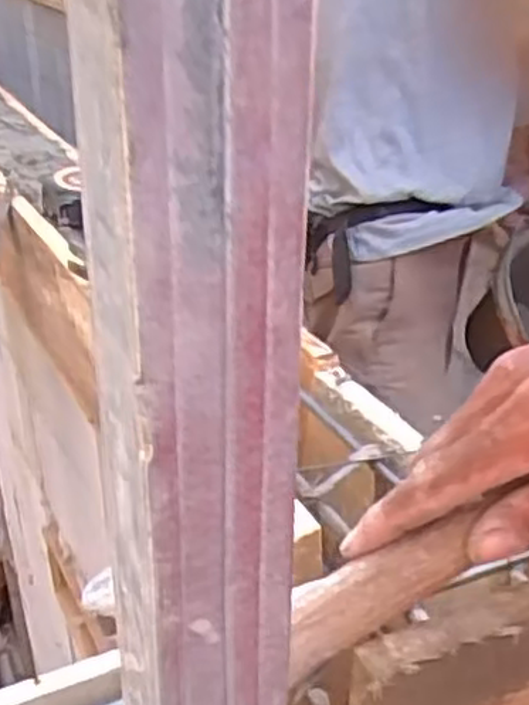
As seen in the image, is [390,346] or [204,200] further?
[390,346]

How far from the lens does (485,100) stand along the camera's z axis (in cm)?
120.0

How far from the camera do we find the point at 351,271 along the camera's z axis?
3.826 ft

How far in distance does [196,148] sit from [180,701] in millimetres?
129

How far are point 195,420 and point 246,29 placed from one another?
71 millimetres

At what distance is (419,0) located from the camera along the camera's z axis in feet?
3.689

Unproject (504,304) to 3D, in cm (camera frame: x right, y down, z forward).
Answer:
(33.1, -6.5, 128.2)

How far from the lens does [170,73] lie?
141 mm

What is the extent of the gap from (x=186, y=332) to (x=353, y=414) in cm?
45.7

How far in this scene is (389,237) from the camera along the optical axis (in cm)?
116.2

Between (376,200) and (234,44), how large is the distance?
40.99 inches

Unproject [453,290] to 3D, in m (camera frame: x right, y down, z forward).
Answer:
(0.245, -0.080, 1.207)

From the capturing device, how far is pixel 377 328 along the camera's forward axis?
3.856ft

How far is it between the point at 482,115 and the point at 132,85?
1143mm

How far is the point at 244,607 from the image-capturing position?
20.3cm

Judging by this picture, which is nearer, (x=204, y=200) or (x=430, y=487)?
(x=204, y=200)

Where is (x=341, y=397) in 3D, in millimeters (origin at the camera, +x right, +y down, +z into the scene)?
(52, 32, 630)

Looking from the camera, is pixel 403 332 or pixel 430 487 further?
pixel 403 332

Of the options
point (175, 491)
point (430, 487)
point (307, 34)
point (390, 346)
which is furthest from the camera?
point (390, 346)

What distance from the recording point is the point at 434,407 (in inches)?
46.23

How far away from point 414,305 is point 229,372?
1.033 meters

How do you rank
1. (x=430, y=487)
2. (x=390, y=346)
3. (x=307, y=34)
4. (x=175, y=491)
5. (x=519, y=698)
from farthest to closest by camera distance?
(x=390, y=346), (x=519, y=698), (x=430, y=487), (x=175, y=491), (x=307, y=34)

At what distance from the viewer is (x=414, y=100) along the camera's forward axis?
1166mm
